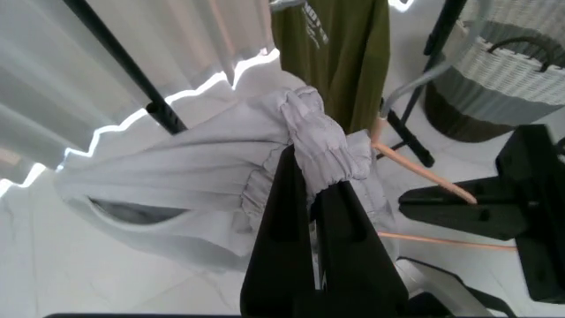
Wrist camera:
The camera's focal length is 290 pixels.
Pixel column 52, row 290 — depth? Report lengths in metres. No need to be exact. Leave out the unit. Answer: 1.18
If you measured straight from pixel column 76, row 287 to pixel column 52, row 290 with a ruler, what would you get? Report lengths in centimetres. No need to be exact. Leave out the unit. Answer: 11
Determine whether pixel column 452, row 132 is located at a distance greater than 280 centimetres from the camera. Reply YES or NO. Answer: NO
